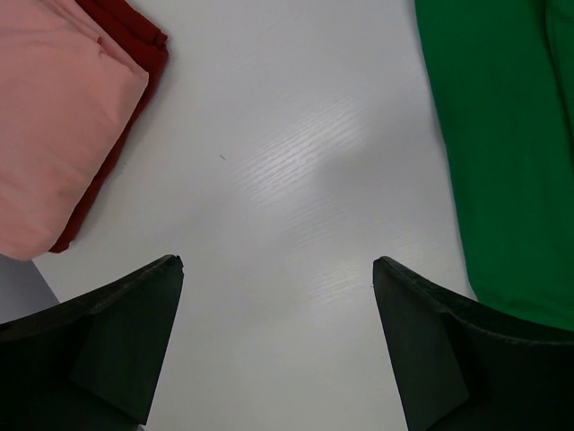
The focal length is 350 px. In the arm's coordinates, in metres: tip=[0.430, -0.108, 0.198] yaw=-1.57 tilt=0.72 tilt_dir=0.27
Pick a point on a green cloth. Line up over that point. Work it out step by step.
Green cloth: pixel (499, 56)
Where the gripper would land: (327, 199)
Gap right in the picture ≈ 0.130 m
Gap up in the picture ≈ 0.115 m
Picture right, in the arm's axes = (cos(yaw), sin(yaw)) = (cos(-1.57), sin(-1.57)) = (0.001, -1.000)
Picture up, in the arm's axes = (-sin(yaw), cos(yaw)) = (1.000, 0.001)
Move = gap right × picture right + gap up × picture up = 0.130 × (0.001, -1.000) + 0.115 × (1.000, 0.001) = (0.115, -0.130) m
Target = tip + move = (0.430, -0.108) + (0.115, -0.130) = (0.545, -0.238) m
Length of the move = √(0.115² + (-0.130)²) = 0.174 m
Lined up to begin with (within 0.02 m)? 0.174 ≥ 0.02, so no
